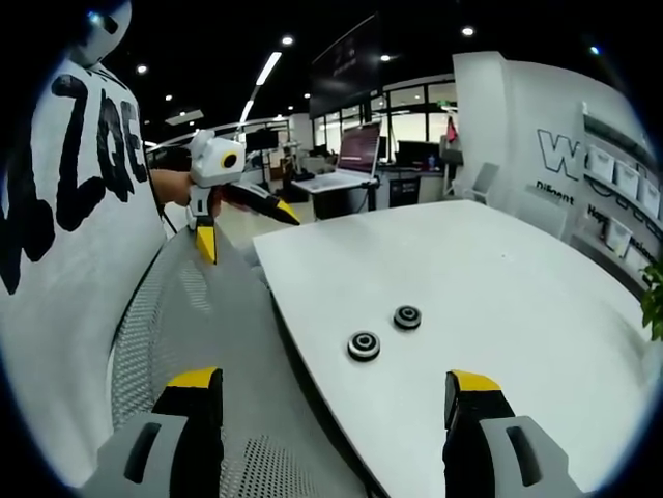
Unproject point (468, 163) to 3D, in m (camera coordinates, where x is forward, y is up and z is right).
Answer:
(1.816, 1.052, 1.407)

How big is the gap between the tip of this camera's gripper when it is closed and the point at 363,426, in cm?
13.0

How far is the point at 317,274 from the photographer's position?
436mm

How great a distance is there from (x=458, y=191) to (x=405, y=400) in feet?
7.802

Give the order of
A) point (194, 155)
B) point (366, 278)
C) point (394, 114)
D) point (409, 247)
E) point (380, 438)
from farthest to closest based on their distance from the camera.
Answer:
point (394, 114)
point (409, 247)
point (366, 278)
point (194, 155)
point (380, 438)

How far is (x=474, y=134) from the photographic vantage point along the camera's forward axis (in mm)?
1595

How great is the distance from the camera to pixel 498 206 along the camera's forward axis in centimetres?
155.6

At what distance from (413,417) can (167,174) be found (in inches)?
19.02

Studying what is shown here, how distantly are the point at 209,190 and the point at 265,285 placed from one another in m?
0.227

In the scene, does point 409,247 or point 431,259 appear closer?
point 431,259

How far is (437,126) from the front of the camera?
257.8 cm

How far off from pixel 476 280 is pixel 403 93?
3.918m

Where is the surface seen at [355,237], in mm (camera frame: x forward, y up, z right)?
(579, 71, 58)

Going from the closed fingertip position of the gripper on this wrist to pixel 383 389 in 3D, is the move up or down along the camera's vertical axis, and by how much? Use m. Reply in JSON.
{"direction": "down", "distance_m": 0.086}

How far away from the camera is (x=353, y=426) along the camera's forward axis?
7.41 inches

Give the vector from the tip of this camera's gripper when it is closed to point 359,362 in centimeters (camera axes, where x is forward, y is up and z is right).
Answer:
(13.6, -6.4, 2.9)

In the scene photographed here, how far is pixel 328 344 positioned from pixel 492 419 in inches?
9.98

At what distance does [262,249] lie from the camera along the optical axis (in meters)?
0.551

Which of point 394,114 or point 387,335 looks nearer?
point 387,335

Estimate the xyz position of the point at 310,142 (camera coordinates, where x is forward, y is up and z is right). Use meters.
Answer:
(4.526, 2.802, -0.550)

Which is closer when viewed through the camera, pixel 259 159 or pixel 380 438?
pixel 380 438

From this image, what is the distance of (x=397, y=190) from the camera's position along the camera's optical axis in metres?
1.998

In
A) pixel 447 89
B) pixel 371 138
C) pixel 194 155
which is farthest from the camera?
pixel 447 89

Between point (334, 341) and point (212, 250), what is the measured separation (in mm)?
200

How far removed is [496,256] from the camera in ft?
1.515

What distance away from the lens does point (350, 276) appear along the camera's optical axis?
1.395 feet

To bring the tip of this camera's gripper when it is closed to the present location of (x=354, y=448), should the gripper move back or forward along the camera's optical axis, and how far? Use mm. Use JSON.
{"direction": "forward", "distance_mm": 43}
